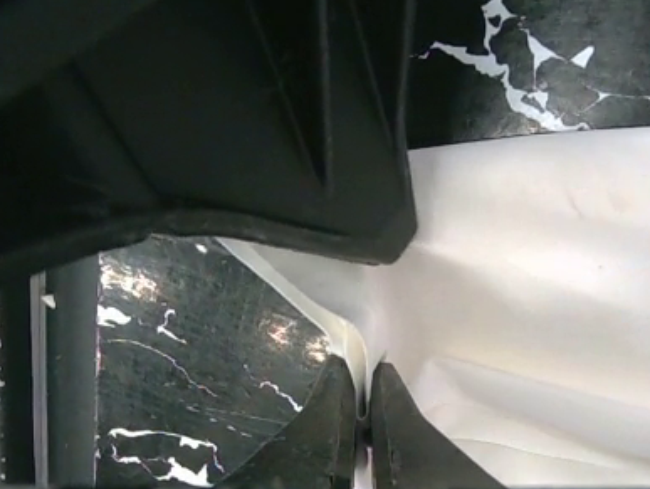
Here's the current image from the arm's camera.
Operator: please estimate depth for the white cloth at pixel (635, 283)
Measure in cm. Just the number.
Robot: 13.7
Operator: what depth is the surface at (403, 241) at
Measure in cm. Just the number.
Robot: 14.4
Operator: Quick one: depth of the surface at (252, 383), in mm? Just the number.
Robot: 192
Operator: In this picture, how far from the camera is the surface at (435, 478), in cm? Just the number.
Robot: 7.9
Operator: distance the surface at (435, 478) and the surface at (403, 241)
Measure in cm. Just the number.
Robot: 7.1
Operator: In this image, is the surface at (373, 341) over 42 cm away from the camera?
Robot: no
